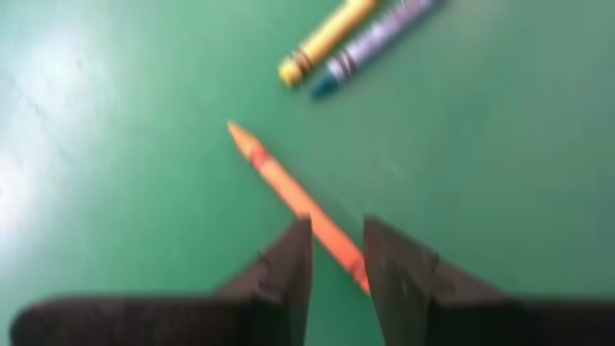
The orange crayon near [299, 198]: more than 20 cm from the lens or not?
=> Nope
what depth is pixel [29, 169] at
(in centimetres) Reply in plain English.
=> About 14.5 cm.
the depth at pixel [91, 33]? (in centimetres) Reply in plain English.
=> Approximately 16.0 cm.
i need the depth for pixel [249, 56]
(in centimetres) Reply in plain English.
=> It's about 14.8 cm away.
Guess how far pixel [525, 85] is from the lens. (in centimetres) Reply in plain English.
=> 13.2 cm from the camera.
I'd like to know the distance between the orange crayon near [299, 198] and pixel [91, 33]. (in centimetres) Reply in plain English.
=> Somewhere around 14.1 cm.
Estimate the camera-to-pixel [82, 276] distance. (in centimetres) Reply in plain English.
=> Roughly 13.2 cm.
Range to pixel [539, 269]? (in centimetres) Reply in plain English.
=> I'd estimate 11.6 cm.
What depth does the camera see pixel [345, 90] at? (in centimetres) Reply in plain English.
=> Approximately 13.9 cm.
